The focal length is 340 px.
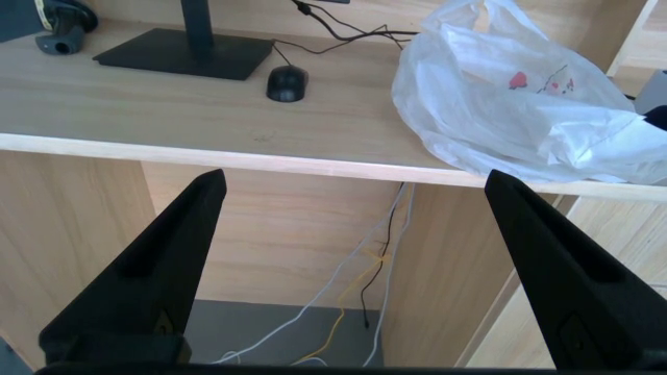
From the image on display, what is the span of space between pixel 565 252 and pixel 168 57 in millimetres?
602

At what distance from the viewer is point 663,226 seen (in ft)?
1.308

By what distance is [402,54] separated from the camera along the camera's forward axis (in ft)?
1.357

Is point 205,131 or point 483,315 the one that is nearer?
point 205,131

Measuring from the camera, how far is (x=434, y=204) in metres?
0.767

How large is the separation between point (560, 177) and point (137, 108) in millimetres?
464

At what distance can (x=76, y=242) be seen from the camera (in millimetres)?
724

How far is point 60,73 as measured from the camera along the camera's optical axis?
1.551 feet

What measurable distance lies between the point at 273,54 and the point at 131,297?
0.615 meters

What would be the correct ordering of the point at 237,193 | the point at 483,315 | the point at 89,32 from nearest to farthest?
the point at 483,315
the point at 89,32
the point at 237,193

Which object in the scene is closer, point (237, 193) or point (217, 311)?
point (237, 193)

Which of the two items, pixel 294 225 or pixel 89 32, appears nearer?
pixel 89 32

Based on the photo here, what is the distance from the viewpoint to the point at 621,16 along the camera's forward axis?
2.108ft

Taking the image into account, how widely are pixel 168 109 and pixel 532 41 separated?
502 millimetres

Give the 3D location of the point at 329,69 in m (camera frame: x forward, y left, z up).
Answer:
(0.587, 0.001, 0.219)

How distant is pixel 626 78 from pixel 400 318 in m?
0.768

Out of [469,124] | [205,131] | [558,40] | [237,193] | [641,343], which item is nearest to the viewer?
[641,343]

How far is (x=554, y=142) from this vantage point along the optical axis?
0.790 ft

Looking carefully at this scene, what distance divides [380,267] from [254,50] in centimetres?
75.6

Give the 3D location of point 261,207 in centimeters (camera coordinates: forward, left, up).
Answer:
(101.4, 20.7, -3.6)

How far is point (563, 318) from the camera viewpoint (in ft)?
0.280

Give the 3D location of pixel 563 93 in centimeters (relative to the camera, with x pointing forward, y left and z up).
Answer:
(45.4, -31.5, 13.9)

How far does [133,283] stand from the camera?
0.252 feet
